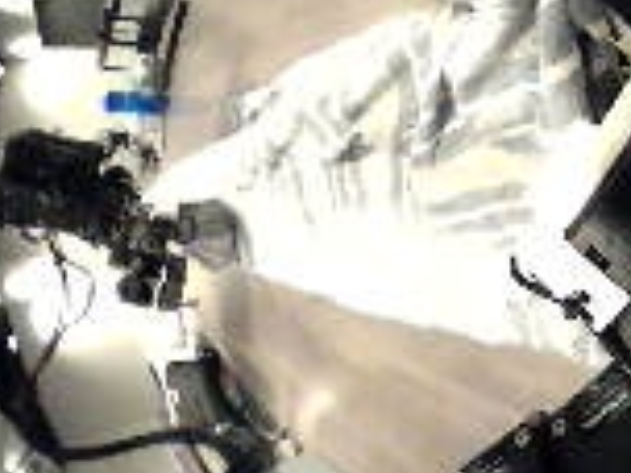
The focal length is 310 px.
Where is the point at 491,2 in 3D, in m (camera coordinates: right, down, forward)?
(0.095, -0.149, 0.145)

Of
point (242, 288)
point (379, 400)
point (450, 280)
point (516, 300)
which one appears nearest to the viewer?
point (516, 300)

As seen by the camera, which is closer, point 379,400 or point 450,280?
point 450,280

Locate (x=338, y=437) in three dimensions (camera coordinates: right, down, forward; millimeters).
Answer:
(15, 268, 381)

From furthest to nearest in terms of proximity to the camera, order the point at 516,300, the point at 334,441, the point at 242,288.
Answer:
the point at 242,288 > the point at 334,441 > the point at 516,300

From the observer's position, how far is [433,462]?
0.827ft

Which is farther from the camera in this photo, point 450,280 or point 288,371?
point 288,371

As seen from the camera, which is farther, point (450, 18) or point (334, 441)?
point (334, 441)

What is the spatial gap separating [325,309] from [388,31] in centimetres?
29.2

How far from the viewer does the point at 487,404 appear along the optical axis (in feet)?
0.656

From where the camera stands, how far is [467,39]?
6.57 inches

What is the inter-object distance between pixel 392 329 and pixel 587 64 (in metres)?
0.256

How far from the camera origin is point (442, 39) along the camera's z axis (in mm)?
196

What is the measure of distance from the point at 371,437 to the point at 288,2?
22.62 inches

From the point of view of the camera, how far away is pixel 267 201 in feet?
1.380

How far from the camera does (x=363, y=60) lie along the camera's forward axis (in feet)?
0.861

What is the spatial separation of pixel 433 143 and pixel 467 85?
50mm

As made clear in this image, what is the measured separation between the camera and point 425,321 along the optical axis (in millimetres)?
242

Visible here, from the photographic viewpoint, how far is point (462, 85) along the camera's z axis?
17.6 cm

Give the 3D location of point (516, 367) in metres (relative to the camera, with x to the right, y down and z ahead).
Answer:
(0.137, 0.095, 0.179)

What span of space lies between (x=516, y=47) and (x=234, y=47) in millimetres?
535

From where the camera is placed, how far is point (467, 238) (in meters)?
0.199

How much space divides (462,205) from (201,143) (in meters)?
0.644
